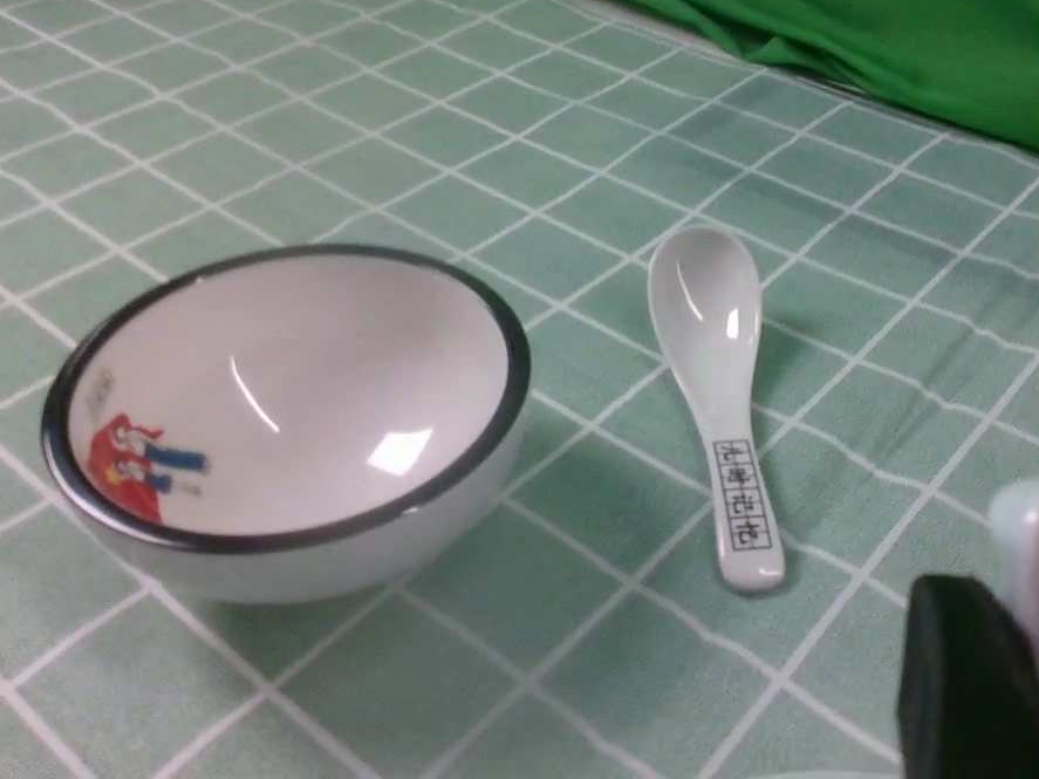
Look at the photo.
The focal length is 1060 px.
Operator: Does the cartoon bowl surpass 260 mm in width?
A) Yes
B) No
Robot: B)
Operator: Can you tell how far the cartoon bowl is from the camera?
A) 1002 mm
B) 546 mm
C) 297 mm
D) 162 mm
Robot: C)
